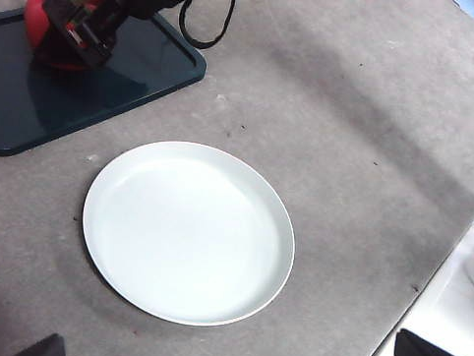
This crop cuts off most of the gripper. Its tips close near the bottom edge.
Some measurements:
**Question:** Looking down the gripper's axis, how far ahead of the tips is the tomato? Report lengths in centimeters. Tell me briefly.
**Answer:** 35.0 cm along the approach axis.

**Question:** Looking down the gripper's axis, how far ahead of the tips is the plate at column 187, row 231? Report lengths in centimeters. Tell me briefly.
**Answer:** 27.4 cm along the approach axis.

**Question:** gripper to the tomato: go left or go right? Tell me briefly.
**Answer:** From what I can see, left.

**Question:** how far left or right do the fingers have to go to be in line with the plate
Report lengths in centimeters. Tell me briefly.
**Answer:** Estimate: 4.1 cm left.

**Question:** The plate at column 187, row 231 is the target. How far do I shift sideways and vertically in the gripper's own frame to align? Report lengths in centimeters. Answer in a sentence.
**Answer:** It's 4.1 cm left and 6.6 cm down in the gripper's frame.

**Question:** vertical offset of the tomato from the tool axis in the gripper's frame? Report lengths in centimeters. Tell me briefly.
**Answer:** About 11.0 cm up.

